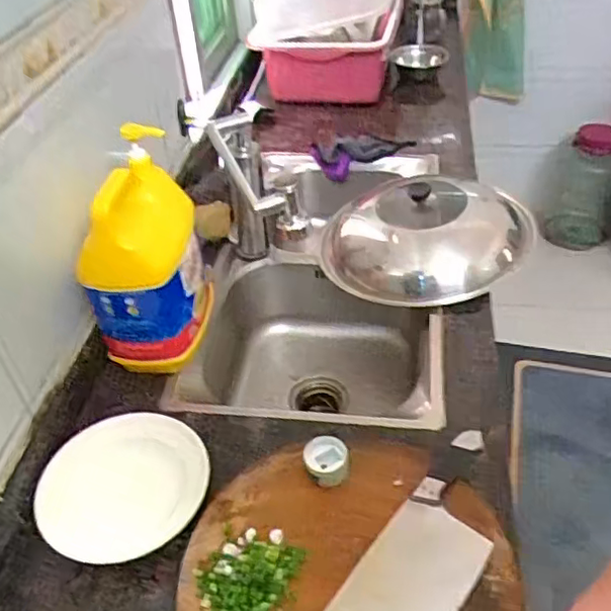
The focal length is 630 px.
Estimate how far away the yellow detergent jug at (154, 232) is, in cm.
88.9
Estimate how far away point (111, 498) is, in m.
0.730
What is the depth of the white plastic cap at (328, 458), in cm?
74.3
